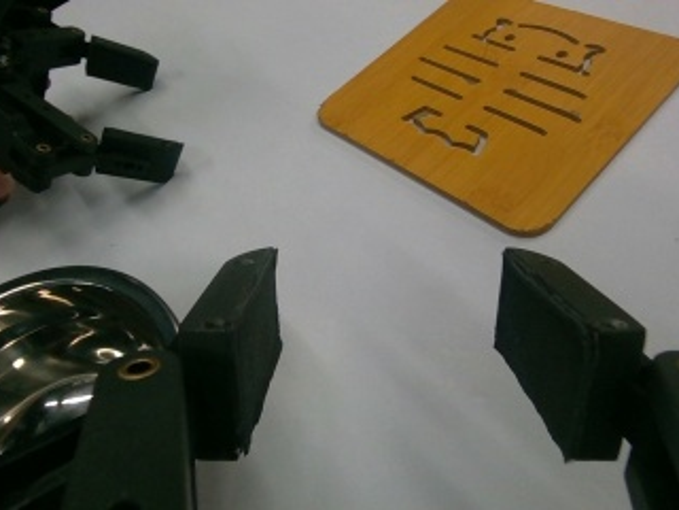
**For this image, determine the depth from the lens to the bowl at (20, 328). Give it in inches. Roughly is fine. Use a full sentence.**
Relative to the camera, the bowl at (20, 328) sits at a depth of 7in.

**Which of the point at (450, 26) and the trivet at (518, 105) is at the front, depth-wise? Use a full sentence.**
Of the point at (450, 26) and the trivet at (518, 105), the lower depth value goes to the trivet at (518, 105).

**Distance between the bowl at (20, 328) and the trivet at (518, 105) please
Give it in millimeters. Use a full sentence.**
The real-world distance between the bowl at (20, 328) and the trivet at (518, 105) is approximately 236mm.

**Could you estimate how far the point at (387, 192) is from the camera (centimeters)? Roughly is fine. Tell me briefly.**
The point at (387, 192) appears at a camera distance of 22cm.

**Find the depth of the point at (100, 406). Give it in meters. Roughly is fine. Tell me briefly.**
The camera is separated from the point at (100, 406) by 0.06m.

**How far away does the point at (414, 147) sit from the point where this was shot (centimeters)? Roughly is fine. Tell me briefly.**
The point at (414, 147) lies at roughly 22cm from the camera.

